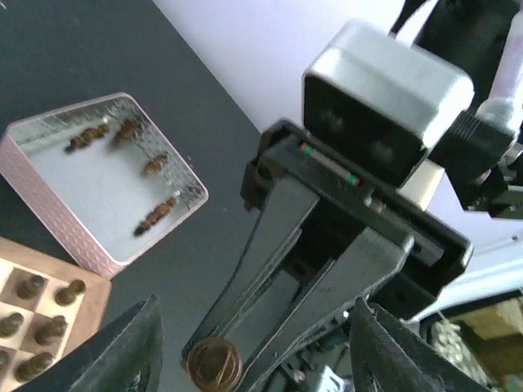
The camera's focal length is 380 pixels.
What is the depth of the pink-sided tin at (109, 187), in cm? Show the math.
Physical size ≈ 18.4 cm
Edges: (47, 112), (155, 242)
Size in the image = √((155 - 47)² + (242 - 112)²) = 169 px
Depth = focal length × physical size / size in the image = 380 × 18.4 / 169 = 41.4 cm
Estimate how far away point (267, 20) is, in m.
0.710
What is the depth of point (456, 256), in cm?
15.2
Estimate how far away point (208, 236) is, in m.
0.524
